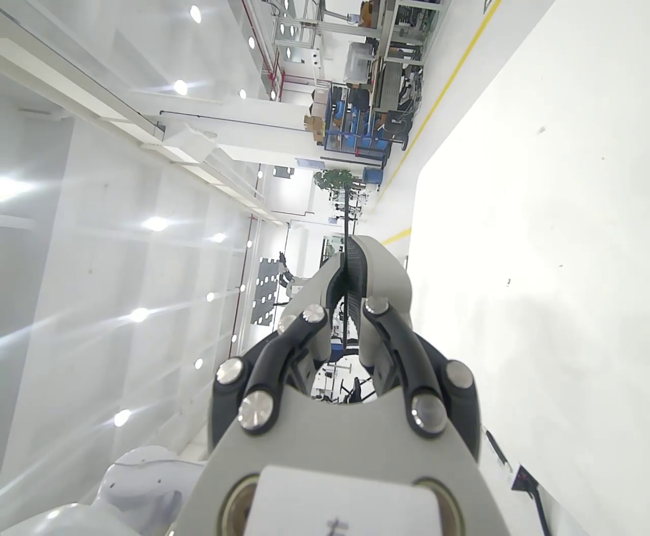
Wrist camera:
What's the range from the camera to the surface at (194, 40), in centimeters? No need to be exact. 449cm
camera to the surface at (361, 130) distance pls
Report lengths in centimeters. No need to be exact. 457cm
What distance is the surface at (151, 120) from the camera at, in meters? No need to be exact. 3.95m
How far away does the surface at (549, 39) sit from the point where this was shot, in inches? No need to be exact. 12in
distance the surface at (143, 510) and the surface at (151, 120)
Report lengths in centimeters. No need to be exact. 540cm
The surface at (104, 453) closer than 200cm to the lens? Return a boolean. false
